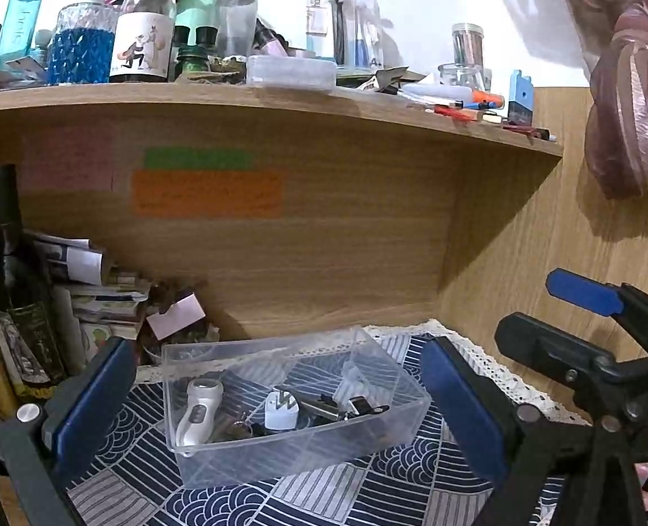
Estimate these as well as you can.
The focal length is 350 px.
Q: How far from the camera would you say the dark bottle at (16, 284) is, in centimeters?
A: about 21.9 cm
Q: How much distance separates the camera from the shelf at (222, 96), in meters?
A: about 0.212 m
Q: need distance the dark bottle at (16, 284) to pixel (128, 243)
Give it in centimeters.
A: about 20.2 cm
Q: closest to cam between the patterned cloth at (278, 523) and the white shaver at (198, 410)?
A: the patterned cloth
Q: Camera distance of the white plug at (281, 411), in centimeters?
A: about 34.7 cm
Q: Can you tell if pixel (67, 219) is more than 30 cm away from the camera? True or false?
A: true
